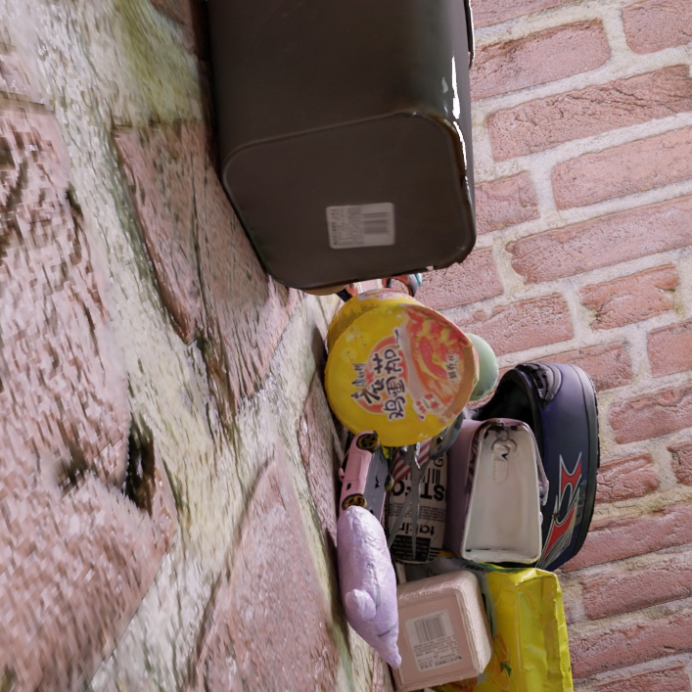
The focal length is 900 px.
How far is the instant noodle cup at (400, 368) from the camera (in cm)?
85.2
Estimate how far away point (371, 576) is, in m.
0.60
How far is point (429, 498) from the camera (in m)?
0.93
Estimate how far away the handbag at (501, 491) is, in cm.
96.7
